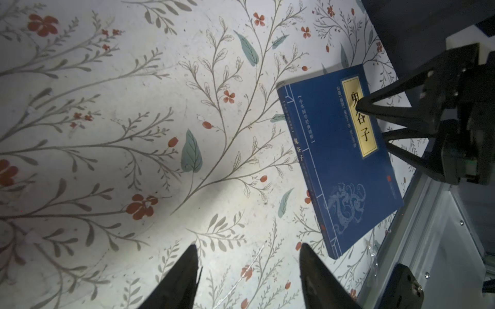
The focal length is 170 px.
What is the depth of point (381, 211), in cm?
22.3
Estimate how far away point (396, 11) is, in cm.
24.8
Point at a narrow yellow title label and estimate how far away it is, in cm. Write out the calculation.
Pixel: (351, 85)
Endpoints: (349, 78), (370, 153)
Size in the image = √((370 − 349)² + (153 − 78)²) = 78 px
Real size ≈ 9.1 cm
Depth = focal length × real size / size in the image = 170 × 9.1 / 78 = 19.8 cm
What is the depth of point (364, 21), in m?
0.251
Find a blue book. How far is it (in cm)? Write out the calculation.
Pixel: (339, 144)
Endpoints: (319, 76), (366, 233)
Size in the image = √((366 − 319)² + (233 − 76)²) = 164 px
Real size ≈ 18.3 cm
Depth = focal length × real size / size in the image = 170 × 18.3 / 164 = 19.0 cm
